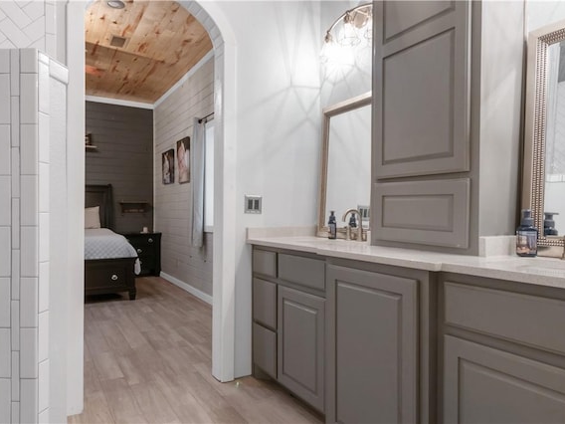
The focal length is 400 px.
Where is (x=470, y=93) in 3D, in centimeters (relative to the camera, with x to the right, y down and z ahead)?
(76, -48, 160)

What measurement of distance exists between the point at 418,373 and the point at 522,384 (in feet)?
1.17

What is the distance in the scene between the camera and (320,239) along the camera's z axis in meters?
2.61

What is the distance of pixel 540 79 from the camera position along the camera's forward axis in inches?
64.6

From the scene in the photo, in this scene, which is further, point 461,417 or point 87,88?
point 87,88

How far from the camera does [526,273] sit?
113cm

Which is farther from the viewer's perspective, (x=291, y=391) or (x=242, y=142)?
(x=242, y=142)

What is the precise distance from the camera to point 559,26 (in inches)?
62.2

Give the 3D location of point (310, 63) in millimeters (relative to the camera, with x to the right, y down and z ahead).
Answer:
(202, -1059, 2834)

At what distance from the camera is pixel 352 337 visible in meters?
1.72

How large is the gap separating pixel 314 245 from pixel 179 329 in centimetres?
211

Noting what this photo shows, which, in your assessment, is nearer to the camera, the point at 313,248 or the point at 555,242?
the point at 555,242

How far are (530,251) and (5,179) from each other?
1.70 meters

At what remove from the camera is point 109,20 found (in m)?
3.90

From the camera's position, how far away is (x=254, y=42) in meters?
2.64

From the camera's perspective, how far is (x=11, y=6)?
6.27ft

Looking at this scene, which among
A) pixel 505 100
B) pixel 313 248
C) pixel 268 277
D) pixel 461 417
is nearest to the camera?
pixel 461 417

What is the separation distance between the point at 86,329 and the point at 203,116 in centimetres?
277

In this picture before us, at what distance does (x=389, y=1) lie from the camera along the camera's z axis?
1.98 meters

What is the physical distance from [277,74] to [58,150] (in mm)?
2051

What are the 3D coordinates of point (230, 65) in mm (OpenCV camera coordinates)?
(-334, -937, 2541)

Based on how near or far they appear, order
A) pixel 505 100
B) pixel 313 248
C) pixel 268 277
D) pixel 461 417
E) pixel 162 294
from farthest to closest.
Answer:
pixel 162 294
pixel 268 277
pixel 313 248
pixel 505 100
pixel 461 417

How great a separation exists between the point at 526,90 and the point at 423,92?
0.41m
